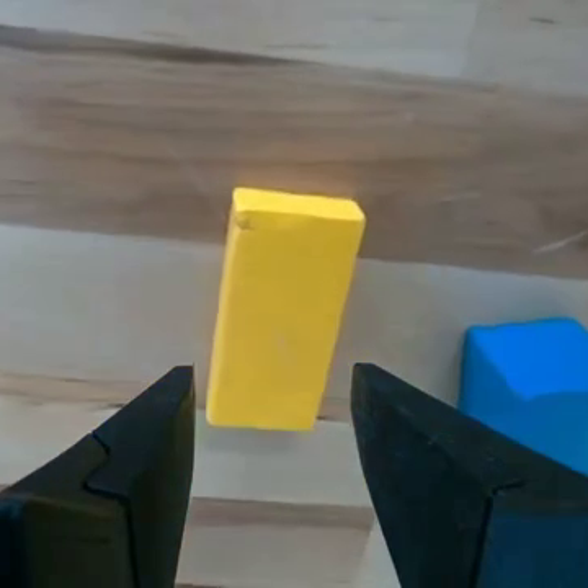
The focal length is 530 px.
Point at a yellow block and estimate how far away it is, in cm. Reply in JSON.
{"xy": [280, 311], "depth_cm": 12.4}
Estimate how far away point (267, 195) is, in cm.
12.4
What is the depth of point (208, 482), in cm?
16.9
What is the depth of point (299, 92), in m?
0.12
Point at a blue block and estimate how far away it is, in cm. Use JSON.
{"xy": [554, 392], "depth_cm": 11.9}
